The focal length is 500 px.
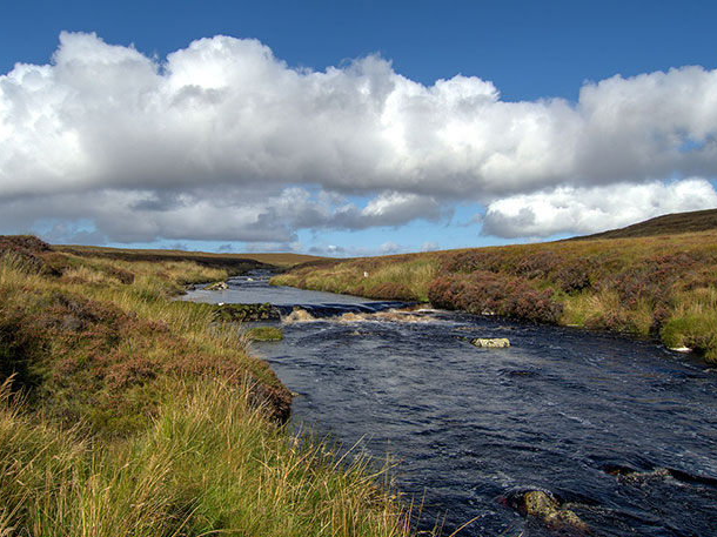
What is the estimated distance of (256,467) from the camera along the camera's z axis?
4.95m

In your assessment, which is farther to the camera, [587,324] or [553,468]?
[587,324]

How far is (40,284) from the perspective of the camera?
37.1 ft

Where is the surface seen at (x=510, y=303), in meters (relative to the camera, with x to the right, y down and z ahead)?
(8.00, 1.89, 26.86)

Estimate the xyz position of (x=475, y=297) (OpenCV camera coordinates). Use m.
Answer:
(6.76, 1.74, 29.49)

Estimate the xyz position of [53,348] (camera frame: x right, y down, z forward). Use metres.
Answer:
(-5.13, 1.35, 8.16)

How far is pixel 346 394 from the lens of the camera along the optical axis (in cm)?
1173

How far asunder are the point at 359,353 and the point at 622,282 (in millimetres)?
14676

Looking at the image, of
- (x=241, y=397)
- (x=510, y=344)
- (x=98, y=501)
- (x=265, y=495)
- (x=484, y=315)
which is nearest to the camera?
(x=98, y=501)

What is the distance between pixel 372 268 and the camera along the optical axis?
48.1 metres

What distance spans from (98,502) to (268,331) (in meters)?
16.7

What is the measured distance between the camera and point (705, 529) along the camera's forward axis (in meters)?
6.32

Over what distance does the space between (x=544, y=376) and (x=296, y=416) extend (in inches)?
296

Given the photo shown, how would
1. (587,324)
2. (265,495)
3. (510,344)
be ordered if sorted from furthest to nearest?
(587,324) > (510,344) > (265,495)

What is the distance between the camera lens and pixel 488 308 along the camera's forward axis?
2851 centimetres

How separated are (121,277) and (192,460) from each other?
20.0 m

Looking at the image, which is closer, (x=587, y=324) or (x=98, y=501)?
(x=98, y=501)

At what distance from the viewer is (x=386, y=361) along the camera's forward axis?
1599cm

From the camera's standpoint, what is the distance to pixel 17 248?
19.1 meters

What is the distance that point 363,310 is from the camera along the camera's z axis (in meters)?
29.1

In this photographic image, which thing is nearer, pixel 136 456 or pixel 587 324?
pixel 136 456

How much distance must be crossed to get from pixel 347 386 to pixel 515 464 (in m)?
5.37

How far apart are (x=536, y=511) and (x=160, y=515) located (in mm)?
4916
